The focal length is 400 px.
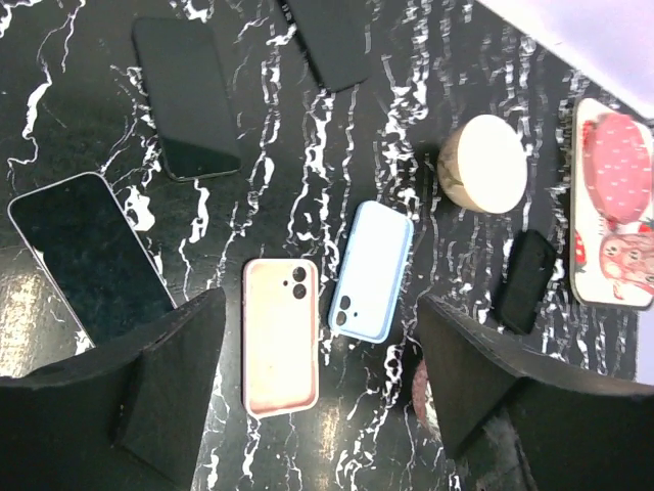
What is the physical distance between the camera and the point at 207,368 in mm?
125

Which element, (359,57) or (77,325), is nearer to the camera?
(77,325)

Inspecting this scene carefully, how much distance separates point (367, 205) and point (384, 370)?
192mm

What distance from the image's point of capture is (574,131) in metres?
0.661

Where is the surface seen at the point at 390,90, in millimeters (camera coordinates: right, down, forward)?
(76, -194, 486)

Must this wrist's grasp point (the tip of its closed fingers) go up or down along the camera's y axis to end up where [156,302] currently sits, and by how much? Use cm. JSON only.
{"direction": "down", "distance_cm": 2.7}

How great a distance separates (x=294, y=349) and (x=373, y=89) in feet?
1.028

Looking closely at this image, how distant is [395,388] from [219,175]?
0.311 metres

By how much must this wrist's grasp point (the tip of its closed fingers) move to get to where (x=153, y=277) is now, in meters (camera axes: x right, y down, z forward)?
(-0.151, 0.006, 0.199)

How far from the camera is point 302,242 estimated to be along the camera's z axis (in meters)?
0.420

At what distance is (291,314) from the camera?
41.0cm

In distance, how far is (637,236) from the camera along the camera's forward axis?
25.48 inches

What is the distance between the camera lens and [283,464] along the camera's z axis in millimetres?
398

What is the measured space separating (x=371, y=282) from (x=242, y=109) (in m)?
0.230

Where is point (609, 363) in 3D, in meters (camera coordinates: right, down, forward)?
(0.491, 0.200, 0.688)

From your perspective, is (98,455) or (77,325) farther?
(77,325)

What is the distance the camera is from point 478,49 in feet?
1.859

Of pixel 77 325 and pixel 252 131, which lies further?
pixel 252 131

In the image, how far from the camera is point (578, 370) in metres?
0.081

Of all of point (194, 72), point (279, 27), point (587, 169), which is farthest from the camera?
point (587, 169)

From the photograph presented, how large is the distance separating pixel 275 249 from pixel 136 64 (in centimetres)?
20.8

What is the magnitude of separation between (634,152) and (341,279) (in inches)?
25.77

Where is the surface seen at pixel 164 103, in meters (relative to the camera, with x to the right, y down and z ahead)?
(-0.148, -0.131, 0.356)

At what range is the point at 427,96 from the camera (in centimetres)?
51.6

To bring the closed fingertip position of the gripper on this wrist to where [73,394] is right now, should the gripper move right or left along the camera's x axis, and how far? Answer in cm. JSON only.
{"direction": "left", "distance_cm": 3.6}

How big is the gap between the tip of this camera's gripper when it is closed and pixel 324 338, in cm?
28.8

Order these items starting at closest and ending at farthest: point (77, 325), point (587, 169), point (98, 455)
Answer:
point (98, 455) < point (77, 325) < point (587, 169)
